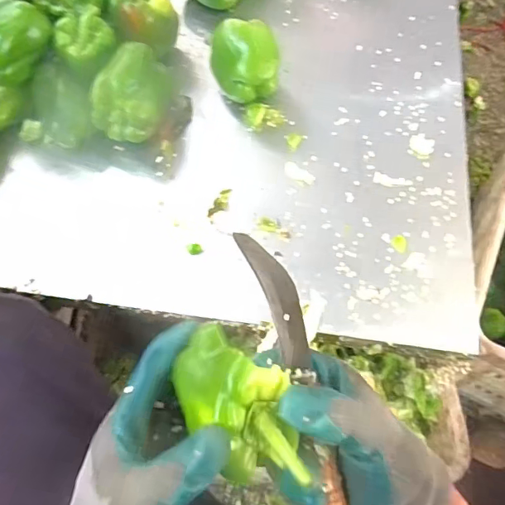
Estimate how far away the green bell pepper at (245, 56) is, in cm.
65.2
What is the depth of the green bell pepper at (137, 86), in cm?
63.3
